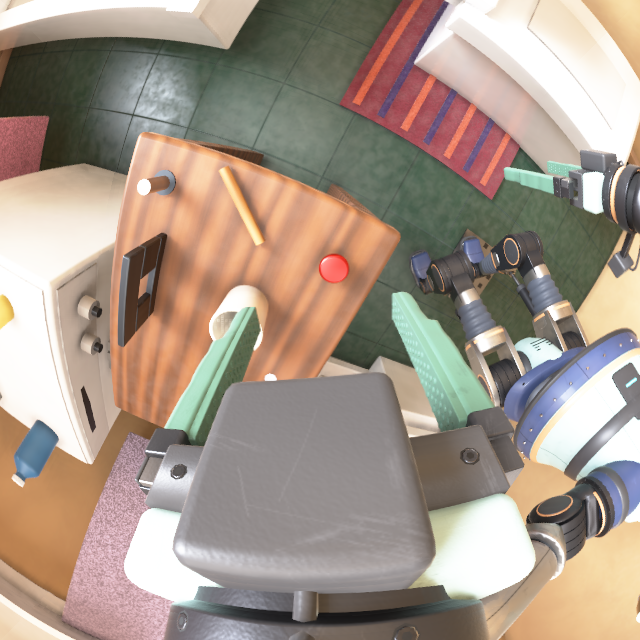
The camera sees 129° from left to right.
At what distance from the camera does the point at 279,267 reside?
1.259 ft

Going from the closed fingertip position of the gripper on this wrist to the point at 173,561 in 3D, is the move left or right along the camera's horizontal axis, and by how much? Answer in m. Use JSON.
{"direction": "left", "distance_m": 0.030}

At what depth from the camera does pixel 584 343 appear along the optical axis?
56.4 centimetres

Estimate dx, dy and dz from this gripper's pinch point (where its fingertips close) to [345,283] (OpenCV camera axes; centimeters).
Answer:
(3.3, -4.7, 23.0)

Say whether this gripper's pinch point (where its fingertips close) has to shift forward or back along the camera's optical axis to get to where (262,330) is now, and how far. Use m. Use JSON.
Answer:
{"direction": "forward", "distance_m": 0.181}

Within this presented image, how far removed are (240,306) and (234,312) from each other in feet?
0.267

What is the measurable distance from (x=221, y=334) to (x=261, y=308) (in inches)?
2.61

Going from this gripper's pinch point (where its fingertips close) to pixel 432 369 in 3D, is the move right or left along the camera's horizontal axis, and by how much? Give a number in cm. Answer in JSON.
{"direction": "right", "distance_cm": 3.9}

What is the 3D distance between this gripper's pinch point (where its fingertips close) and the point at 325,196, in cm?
22.9

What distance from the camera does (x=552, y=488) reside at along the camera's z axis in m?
1.080

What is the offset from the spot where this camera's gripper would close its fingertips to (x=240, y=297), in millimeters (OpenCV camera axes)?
(-105, -24, 188)

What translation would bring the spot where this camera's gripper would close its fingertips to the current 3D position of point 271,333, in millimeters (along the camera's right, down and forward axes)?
(-78, 26, 271)

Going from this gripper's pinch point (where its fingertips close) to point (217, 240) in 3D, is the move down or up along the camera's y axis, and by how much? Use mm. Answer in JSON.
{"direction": "up", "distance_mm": 103}

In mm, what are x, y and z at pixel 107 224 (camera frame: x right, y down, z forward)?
(-546, -245, 560)

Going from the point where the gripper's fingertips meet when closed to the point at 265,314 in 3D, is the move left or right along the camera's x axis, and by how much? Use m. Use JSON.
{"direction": "left", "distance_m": 0.076}

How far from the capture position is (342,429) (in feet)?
0.127

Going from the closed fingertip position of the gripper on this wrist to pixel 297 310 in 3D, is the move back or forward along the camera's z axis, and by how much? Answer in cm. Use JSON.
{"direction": "forward", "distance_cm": 25.1}

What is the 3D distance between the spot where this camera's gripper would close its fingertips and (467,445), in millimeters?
123

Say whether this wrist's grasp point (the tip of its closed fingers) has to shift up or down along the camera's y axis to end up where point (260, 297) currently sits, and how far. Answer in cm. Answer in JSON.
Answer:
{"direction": "up", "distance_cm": 2.6}

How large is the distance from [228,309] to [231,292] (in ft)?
0.183
